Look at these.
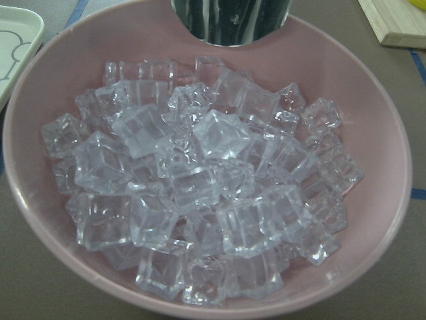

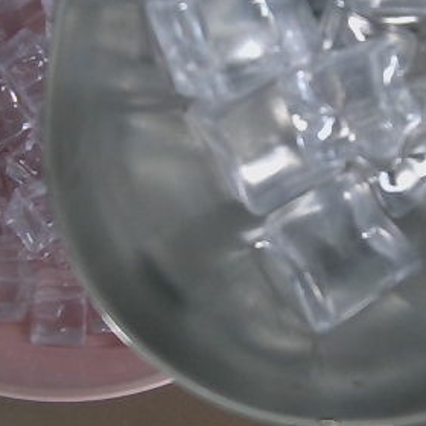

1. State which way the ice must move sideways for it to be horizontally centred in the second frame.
left
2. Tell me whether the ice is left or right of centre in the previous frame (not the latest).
left
